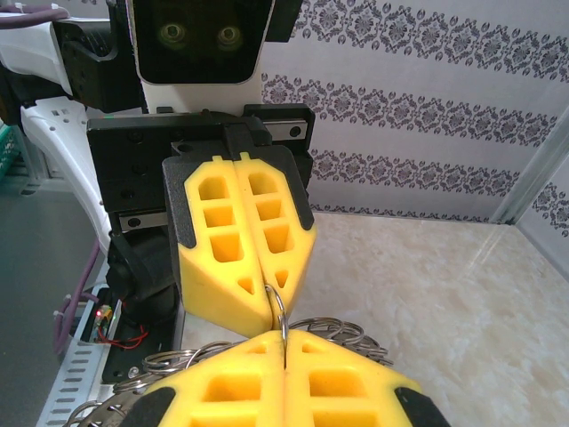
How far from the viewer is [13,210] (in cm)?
56.7

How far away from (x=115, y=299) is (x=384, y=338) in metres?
0.381

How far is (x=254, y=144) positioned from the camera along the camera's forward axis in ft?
0.468

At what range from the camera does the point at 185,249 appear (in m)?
0.110

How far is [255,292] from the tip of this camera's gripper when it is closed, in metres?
0.022

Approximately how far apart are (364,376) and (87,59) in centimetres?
25.4

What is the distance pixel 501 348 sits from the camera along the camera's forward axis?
0.517m

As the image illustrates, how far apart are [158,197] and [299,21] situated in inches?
19.62

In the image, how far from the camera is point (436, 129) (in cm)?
69.7

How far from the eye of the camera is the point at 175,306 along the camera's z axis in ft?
1.499

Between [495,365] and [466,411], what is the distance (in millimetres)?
100

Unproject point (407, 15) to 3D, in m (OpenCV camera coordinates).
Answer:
(0.199, -0.326, 0.560)

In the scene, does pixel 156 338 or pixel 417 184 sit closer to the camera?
pixel 156 338

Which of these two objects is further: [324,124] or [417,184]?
[417,184]

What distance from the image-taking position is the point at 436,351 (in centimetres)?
49.4

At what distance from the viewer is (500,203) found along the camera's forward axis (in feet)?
2.762

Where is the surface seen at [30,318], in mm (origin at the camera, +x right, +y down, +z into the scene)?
(-315, 125, 430)

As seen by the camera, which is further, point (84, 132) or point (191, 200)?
point (84, 132)

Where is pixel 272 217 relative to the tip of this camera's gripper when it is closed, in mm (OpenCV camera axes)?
(-5, -35, 39)

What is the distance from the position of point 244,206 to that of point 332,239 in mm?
538

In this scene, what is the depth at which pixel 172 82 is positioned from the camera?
0.139 m

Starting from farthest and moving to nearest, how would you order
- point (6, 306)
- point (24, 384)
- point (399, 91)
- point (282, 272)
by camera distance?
point (399, 91) → point (6, 306) → point (24, 384) → point (282, 272)

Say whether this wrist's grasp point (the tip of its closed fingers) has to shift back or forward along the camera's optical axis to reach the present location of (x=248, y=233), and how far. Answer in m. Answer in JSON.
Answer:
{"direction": "forward", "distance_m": 0.025}

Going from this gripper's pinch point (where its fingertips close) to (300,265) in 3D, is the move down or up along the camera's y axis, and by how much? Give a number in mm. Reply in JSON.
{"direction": "up", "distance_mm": 19}

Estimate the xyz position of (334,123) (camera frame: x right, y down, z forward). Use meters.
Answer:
(0.095, -0.179, 0.667)

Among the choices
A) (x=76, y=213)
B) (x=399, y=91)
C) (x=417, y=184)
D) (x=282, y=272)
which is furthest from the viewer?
(x=417, y=184)

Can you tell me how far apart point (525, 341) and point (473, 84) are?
1.486 ft
